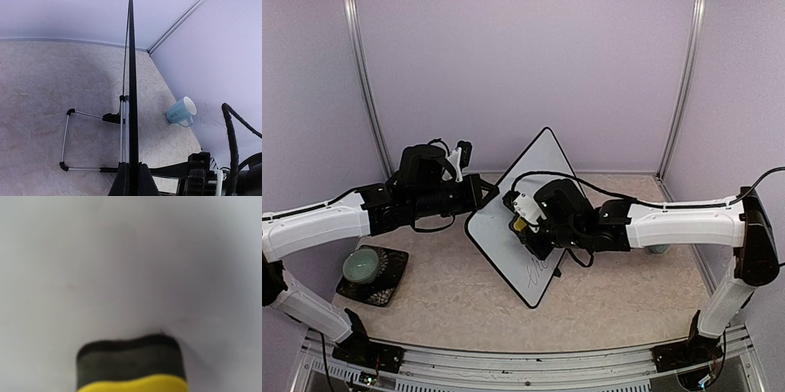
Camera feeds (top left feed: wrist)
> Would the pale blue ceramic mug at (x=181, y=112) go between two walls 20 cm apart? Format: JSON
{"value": true}
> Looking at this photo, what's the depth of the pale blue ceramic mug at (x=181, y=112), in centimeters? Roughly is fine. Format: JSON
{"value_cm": 53}
